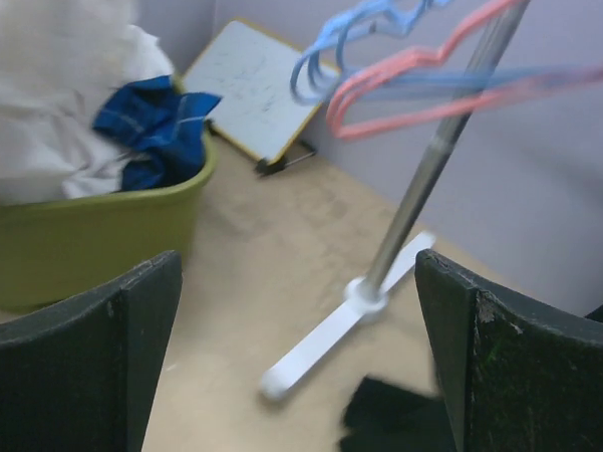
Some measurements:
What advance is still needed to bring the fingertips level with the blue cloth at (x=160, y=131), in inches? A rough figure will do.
Around 12 inches
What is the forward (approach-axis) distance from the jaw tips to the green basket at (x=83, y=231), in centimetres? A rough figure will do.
Around 13 centimetres
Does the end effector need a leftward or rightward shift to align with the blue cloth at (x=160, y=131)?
Left
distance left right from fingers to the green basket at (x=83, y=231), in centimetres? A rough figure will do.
Left: 20 centimetres
